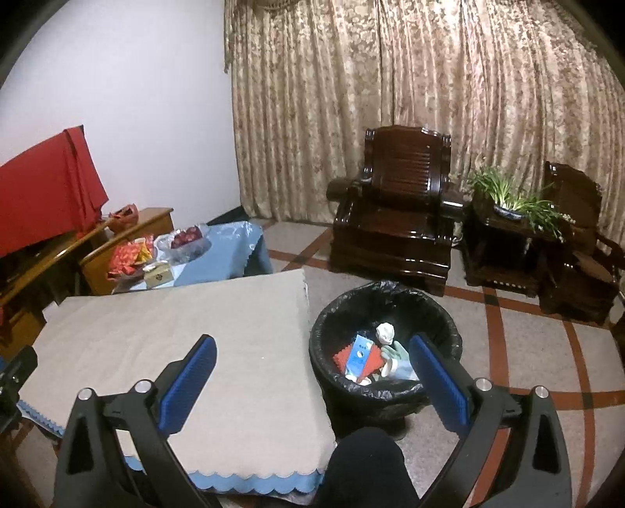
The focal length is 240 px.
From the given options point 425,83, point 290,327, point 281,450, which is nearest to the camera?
point 281,450

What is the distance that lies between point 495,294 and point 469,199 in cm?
77.5

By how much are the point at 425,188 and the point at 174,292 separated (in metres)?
1.755

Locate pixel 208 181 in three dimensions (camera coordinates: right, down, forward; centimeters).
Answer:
(-110.0, -89.9, 226.0)

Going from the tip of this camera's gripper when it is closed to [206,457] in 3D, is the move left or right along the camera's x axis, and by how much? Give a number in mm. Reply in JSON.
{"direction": "left", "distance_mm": 189}

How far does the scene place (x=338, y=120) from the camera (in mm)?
1906

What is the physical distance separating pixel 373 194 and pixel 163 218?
5.282ft

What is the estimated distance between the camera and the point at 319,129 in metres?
2.014

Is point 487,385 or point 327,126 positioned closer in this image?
point 487,385

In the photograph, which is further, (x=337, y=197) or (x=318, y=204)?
(x=318, y=204)

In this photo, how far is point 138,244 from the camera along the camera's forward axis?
849 mm

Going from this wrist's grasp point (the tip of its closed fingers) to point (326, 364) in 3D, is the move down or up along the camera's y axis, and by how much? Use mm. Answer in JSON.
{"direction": "down", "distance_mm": 158}

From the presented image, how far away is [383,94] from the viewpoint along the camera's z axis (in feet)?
5.098

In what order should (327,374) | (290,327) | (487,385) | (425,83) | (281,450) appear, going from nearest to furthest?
(487,385) → (281,450) → (327,374) → (290,327) → (425,83)

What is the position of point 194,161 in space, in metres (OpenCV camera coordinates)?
(-1.179, -1.040, 2.028)

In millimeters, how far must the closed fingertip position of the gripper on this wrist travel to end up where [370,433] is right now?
313

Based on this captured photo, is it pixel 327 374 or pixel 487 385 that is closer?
pixel 487 385

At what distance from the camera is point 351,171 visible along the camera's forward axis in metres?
2.100

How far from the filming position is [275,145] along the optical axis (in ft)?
7.372

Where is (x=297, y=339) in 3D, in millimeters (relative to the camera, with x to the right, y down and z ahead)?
(-35, 171, 545)

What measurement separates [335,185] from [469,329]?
1.154 m

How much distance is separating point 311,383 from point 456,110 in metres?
2.096

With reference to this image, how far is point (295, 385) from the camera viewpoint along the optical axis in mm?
436

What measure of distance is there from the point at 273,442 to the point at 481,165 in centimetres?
206.4

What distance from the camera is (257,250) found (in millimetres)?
1286

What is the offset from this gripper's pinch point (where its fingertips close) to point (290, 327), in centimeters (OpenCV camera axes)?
(-5.5, 11.4, 44.9)

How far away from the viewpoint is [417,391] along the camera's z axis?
0.358 m
